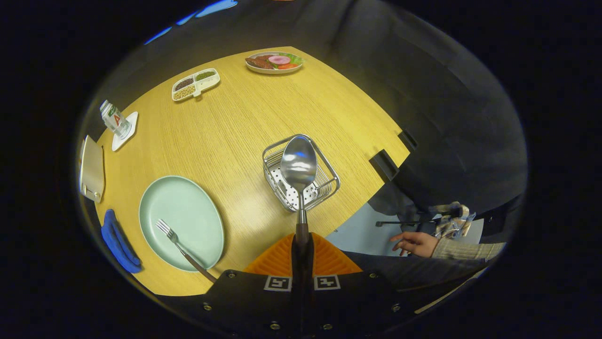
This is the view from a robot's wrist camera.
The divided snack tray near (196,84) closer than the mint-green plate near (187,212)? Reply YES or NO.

NO

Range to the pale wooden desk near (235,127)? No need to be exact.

Approximately 30 centimeters.

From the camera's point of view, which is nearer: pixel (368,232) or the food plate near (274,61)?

The food plate near (274,61) is the nearer one.

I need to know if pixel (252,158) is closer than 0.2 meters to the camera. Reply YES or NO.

NO

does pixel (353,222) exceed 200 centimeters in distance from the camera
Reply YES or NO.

NO

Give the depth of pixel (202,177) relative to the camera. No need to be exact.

About 24 centimeters from the camera.

